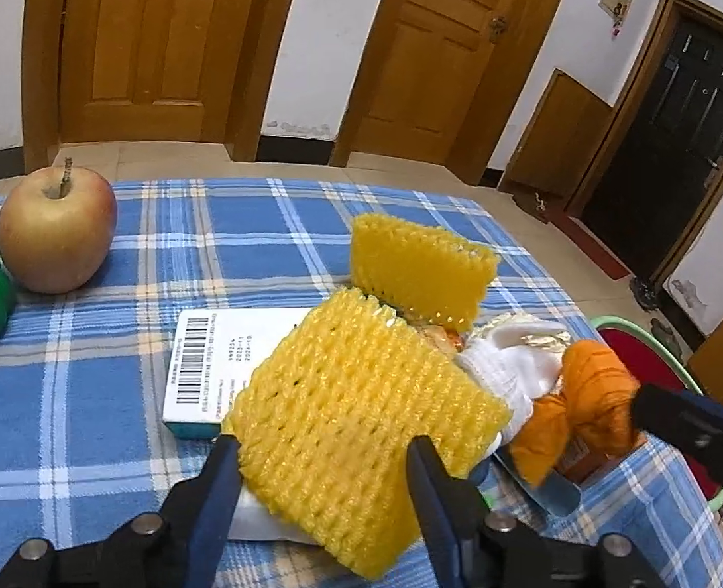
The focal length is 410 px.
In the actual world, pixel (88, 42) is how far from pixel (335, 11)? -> 39.9 inches
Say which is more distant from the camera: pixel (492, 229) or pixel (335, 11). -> pixel (335, 11)
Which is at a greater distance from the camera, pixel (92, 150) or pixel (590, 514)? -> pixel (92, 150)
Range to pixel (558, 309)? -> 12.8 inches
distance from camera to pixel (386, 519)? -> 4.0 inches
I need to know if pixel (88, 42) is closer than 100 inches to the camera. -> yes
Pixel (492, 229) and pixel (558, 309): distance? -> 4.8 inches
